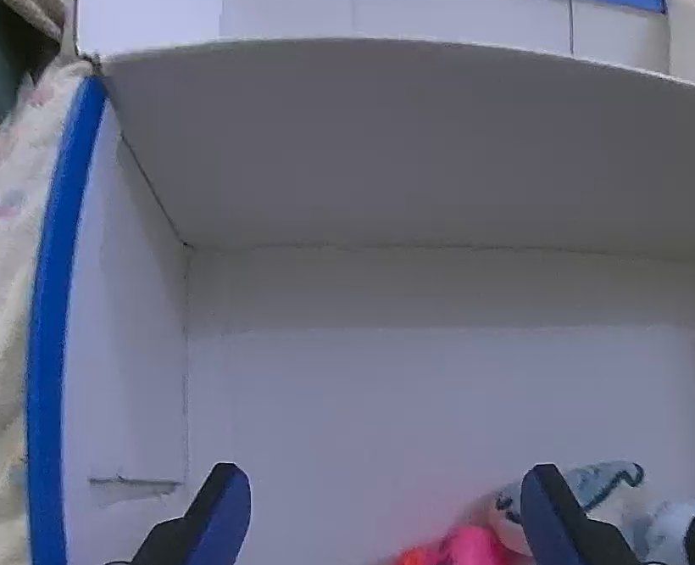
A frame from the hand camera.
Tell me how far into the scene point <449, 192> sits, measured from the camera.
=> Maybe 19.9 cm.
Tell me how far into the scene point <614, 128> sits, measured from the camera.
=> Maybe 15.6 cm.
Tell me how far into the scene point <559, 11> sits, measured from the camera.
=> Maybe 32.7 cm.
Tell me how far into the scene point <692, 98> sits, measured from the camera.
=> Maybe 13.7 cm.
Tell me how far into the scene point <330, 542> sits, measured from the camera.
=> Maybe 19.4 cm.
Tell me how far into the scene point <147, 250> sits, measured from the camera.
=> Maybe 17.8 cm.
